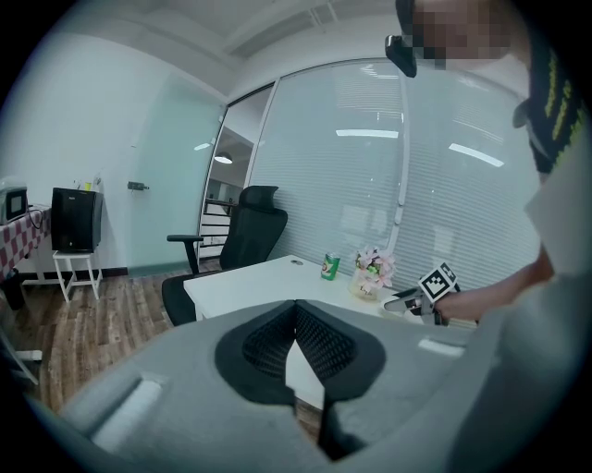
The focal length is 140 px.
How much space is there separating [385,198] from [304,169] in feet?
1.75

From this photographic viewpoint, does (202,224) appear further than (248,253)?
Yes

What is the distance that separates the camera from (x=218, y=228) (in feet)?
7.05

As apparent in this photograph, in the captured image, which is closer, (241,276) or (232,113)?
(241,276)

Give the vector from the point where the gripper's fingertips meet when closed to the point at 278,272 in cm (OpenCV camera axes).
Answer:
(-7.9, 10.9, 45.7)

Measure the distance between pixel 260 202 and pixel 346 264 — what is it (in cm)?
65.3

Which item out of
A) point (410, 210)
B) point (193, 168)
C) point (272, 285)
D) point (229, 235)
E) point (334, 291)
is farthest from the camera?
point (193, 168)

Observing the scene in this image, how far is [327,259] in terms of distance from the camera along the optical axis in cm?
58.1

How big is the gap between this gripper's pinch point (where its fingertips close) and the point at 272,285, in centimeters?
37.5

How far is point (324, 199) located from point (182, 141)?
5.897 ft

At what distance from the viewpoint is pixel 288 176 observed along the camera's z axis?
0.95 m

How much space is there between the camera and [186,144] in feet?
4.11

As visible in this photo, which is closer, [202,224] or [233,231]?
[233,231]

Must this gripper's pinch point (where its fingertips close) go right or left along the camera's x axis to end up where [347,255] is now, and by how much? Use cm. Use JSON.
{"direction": "right", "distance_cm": 28.4}

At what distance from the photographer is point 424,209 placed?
55.4 cm

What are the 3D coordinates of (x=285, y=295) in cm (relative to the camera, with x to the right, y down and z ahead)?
(-3.3, 19.1, 41.4)

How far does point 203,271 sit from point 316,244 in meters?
1.82

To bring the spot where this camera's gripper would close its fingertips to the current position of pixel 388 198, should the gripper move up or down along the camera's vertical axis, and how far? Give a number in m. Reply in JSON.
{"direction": "up", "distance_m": 0.244}

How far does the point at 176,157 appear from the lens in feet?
3.97

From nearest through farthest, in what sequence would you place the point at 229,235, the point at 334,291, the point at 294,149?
1. the point at 334,291
2. the point at 294,149
3. the point at 229,235

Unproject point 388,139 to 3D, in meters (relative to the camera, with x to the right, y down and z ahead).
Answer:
(0.531, -0.545, 0.618)

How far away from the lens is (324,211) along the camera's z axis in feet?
2.72

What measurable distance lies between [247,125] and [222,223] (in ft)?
5.29

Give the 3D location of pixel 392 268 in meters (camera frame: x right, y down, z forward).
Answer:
(0.342, 0.121, 0.429)

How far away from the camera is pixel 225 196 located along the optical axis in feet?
6.33

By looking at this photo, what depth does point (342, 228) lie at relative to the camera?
77.4 cm

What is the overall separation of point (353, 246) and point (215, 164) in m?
2.00
